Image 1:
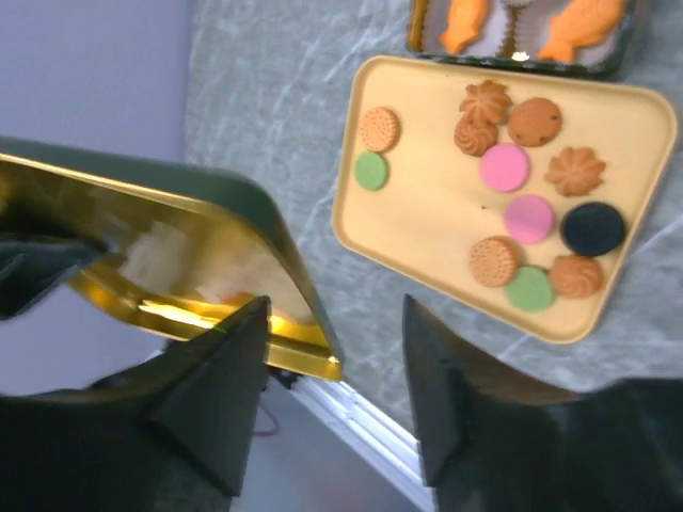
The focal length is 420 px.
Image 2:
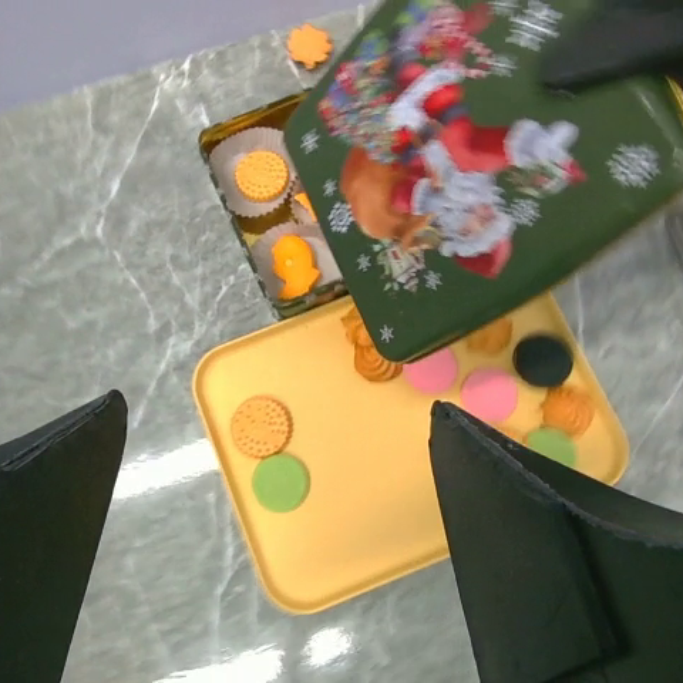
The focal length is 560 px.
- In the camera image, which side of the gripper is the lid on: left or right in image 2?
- Right
